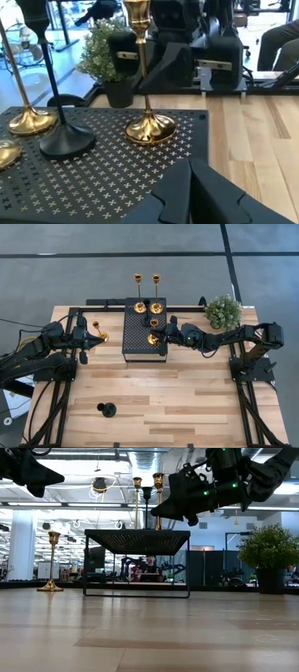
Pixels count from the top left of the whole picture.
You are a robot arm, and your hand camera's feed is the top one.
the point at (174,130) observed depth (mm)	376
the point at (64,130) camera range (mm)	350
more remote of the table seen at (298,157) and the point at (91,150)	table seen at (298,157)
